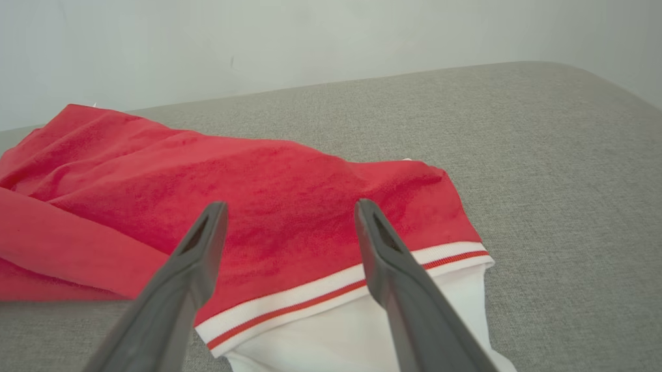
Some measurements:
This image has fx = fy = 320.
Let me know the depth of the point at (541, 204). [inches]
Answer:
About 8.8 in
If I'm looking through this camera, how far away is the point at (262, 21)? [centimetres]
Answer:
About 55.4 cm
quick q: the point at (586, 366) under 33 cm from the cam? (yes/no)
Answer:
Yes
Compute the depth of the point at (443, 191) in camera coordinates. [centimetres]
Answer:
About 21.7 cm
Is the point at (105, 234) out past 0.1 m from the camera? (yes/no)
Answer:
Yes
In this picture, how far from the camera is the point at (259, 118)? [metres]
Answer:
About 0.348 m
